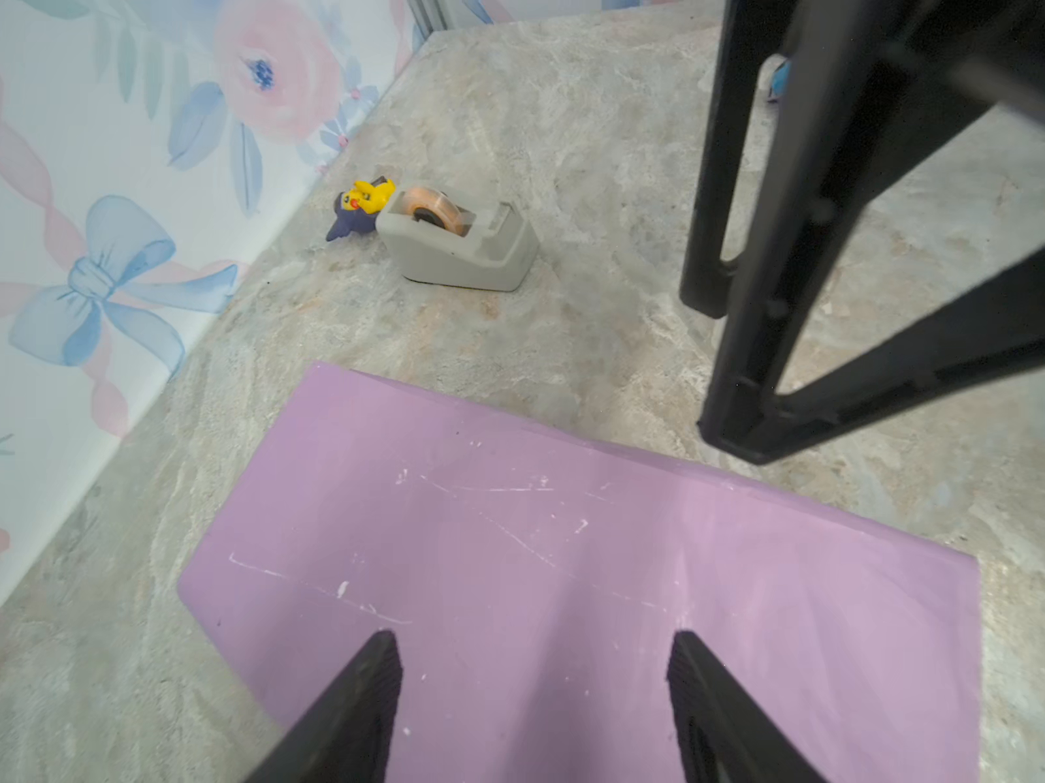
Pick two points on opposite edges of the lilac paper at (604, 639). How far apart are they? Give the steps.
Physical span ~ 28.2 cm
Endpoints: (208, 531), (978, 742)
Apparent span = sqrt((978 - 208)**2 + (742 - 531)**2) = 798 px
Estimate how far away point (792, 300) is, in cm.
6.7
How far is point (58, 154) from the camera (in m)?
0.35
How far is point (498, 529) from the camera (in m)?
0.17
